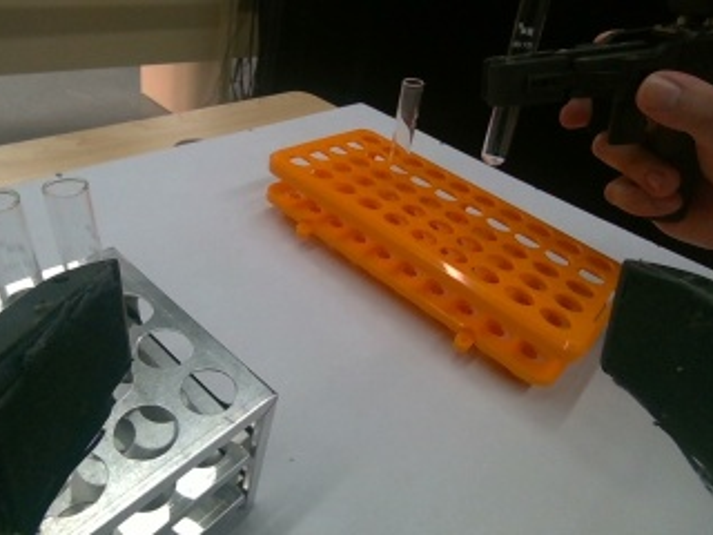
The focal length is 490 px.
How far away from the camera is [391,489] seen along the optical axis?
22.5 centimetres

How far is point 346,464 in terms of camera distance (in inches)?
9.03

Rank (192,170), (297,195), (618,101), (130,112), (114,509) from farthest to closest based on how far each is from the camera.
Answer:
(130,112) → (192,170) → (297,195) → (618,101) → (114,509)

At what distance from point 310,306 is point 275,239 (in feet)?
0.24

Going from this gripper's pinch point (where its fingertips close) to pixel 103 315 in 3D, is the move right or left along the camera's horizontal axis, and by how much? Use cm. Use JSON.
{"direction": "left", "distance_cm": 4.1}

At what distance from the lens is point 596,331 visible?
0.28 meters

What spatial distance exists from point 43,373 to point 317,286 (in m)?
0.27

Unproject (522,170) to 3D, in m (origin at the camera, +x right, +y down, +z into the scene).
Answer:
(0.380, -0.224, 1.154)

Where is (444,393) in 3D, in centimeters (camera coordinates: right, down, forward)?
(4.9, 7.2, 28.1)

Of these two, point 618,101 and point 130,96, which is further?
point 130,96

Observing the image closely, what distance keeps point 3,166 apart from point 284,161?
0.24 metres

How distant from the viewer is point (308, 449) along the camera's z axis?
0.755ft

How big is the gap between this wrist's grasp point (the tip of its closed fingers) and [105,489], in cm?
8.9

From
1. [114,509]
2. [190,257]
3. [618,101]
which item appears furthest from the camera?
[190,257]

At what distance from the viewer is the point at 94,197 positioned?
0.34 meters

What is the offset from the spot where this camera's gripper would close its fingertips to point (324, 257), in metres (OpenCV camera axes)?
(-0.024, -0.009, 0.242)

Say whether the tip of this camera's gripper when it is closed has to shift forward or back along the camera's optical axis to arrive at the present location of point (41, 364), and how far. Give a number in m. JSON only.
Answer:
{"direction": "back", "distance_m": 0.052}

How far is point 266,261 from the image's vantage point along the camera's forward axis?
334 mm

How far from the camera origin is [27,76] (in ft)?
6.62

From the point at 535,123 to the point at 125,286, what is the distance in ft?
3.56

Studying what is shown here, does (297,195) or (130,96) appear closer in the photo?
(297,195)

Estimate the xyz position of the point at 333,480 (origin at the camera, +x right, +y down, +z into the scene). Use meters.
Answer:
(-0.011, 0.098, 0.222)

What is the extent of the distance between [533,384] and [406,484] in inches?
4.58

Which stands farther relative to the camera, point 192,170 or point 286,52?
point 286,52

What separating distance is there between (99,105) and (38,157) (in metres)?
1.84

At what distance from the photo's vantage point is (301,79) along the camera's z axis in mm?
1435

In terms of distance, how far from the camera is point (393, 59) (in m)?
1.29
